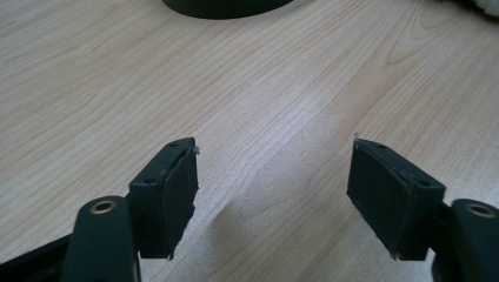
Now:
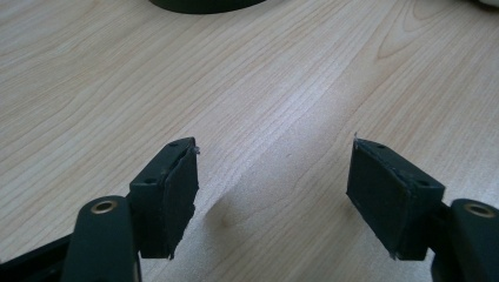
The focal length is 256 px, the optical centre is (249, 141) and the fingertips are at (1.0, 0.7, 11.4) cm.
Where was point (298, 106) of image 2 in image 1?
[311, 107]
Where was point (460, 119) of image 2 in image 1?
[467, 122]
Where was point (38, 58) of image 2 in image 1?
[60, 57]
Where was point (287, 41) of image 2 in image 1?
[300, 46]
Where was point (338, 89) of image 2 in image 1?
[349, 92]
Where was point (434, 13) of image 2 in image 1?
[441, 23]
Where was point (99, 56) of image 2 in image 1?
[119, 57]
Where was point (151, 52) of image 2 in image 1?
[169, 54]
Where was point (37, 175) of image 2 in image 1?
[61, 167]
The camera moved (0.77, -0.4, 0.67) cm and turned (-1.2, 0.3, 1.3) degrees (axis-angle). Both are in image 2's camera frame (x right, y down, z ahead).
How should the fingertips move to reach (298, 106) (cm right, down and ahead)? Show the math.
Same point in image 1: (311, 107)
Lens distortion: small
Corrected for the turn = (311, 107) rotated by (1.2, -0.3, -1.3) degrees = (309, 100)
Disparity in x = 309 − 298 = 11 px
Pixels from centre = 309 − 249 = 60 px
Depth = (focal length × move right − pixels from centre × move ahead) / disparity = (256 × 0.77 − 60 × 0.67) / 11 = (197.12 − 40.2) / 11 = 156.92 / 11 = 14.3 cm
Right of the camera = (x − centre x) × depth / focal length = (298 − 249) × 14.3 / 256 = 2.7 cm
Down from the camera = (y − centre y) × depth / focal length = (106 − 141) × 14.3 / 256 = -2.0 cm
Offset = (right, down, depth) − fingertips = (2.7, -2.0, 14.3) − (1.0, 0.7, 11.4) = (1.7, -2.7, 2.9) cm
Between the fingers? no
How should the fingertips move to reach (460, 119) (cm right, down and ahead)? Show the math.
Same point in image 1: (467, 122)
Lens distortion: small
Corrected for the turn = (467, 122) rotated by (1.2, -0.3, -1.3) degrees = (465, 112)
Disparity in y = 112 − 119 = -7 px, too small to triangulate
Estimated depth ≈ 12.4 cm
Right of the camera = (x − centre x) × depth / focal length = (460 − 249) × 12.4 / 256 = 10.2 cm
Down from the camera = (y − centre y) × depth / focal length = (119 − 141) × 12.4 / 256 = -1.1 cm
Offset = (right, down, depth) − fingertips = (10.2, -1.1, 12.4) − (1.0, 0.7, 11.4) = (9.2, -1.8, 1.0) cm
Between the fingers? no
